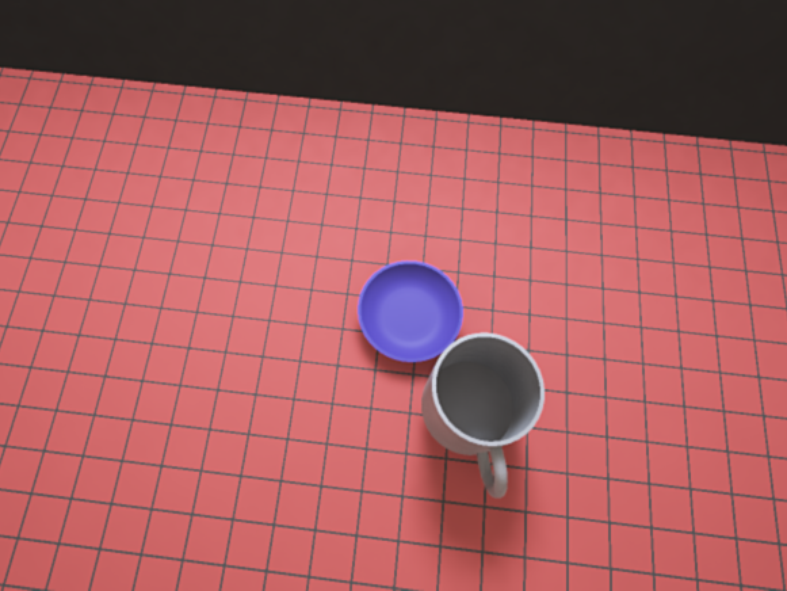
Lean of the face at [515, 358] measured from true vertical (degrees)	0
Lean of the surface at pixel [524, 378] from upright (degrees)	0
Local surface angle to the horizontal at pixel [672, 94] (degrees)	90
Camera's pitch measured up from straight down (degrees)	19
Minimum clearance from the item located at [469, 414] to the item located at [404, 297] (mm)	8
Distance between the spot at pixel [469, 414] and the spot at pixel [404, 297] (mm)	124
